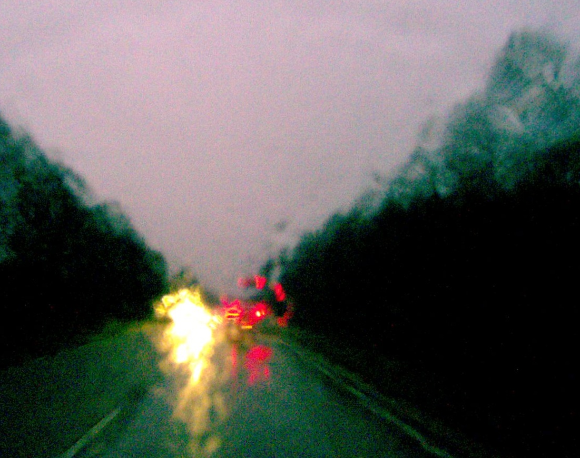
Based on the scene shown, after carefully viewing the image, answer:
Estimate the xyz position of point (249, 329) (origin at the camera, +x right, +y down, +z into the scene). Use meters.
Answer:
(-1.77, 4.41, 22.38)

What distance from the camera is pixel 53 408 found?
6871mm

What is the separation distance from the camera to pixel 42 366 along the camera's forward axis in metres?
11.6

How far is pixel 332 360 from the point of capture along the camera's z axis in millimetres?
13279

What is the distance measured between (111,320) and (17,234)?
1624cm

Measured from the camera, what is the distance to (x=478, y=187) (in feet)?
76.2

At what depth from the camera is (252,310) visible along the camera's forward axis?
74.6 ft

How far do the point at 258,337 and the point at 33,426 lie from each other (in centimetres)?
1678

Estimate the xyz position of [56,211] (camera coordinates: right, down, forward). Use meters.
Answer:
(-14.78, -1.15, 31.35)

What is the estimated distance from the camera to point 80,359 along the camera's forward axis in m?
13.4

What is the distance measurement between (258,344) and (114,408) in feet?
51.5

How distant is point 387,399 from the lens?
832 cm

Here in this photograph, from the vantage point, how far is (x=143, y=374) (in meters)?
10.7

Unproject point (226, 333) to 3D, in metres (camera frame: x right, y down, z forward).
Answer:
(-2.82, 4.60, 22.35)

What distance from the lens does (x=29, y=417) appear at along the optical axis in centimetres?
635
